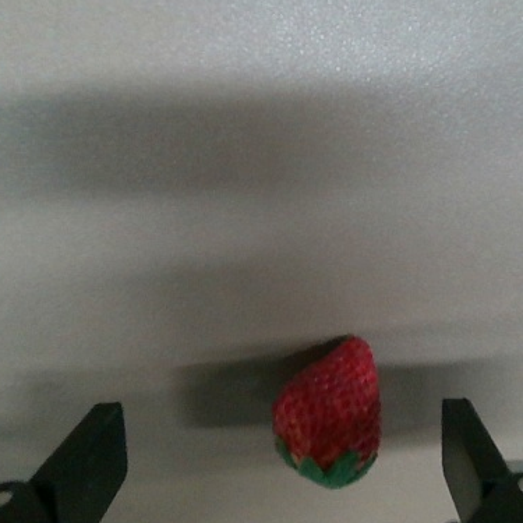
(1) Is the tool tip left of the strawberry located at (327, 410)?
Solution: Yep.
